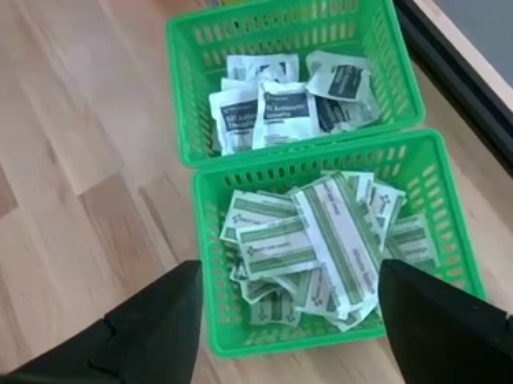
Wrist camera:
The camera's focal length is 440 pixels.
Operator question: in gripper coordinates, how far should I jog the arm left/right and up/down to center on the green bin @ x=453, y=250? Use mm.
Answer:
right 103 mm, down 62 mm
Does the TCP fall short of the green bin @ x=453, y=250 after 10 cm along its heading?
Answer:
yes
